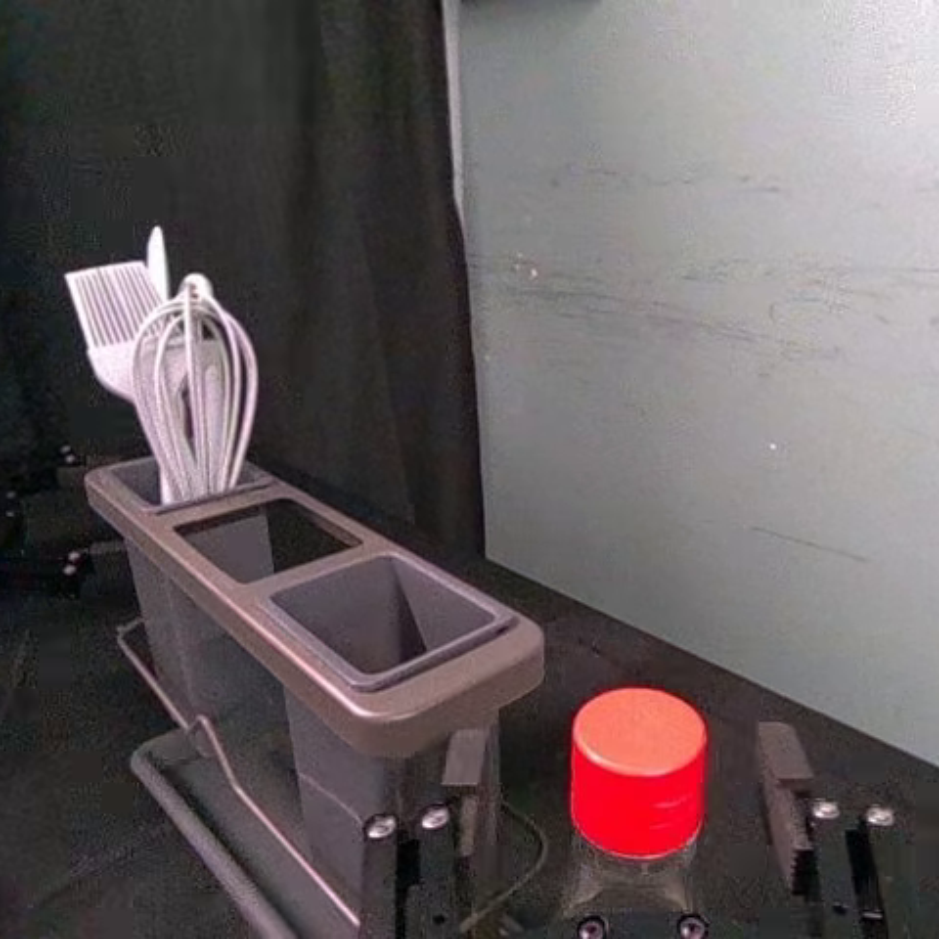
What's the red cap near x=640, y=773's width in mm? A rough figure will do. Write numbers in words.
twenty-nine millimetres
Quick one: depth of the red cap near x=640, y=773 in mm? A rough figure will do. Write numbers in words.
one hundred fifty-three millimetres
